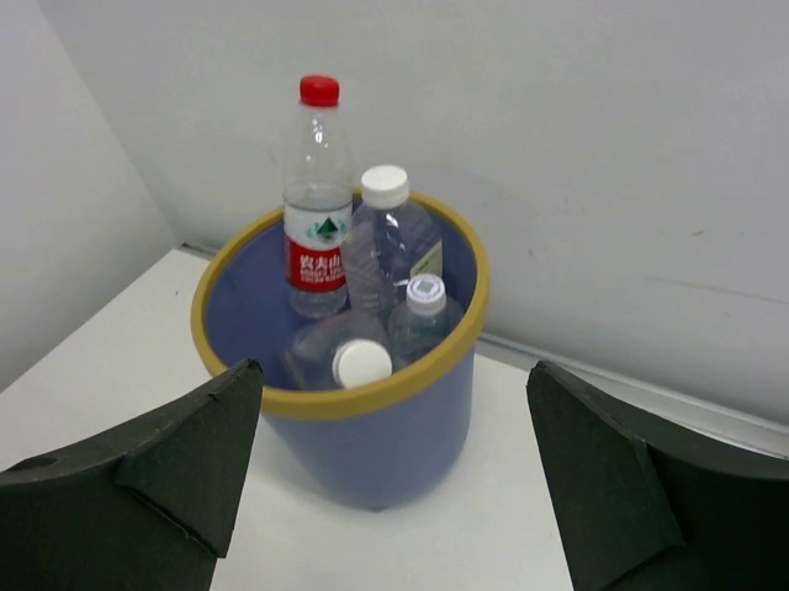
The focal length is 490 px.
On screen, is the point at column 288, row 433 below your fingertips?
Yes.

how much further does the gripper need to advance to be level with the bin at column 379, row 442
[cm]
Along the tool axis, the bin at column 379, row 442 sits beyond the tool tip by 9.0cm.

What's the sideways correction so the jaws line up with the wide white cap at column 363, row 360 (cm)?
The lateral shift required before the jaws line up with the wide white cap at column 363, row 360 is 2.4cm left.

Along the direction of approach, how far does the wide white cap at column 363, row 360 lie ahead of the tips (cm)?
The fingertips would draw even with the wide white cap at column 363, row 360 after a forward move of 10.9cm.

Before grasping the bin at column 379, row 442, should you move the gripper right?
no

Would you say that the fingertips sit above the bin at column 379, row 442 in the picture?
Yes.

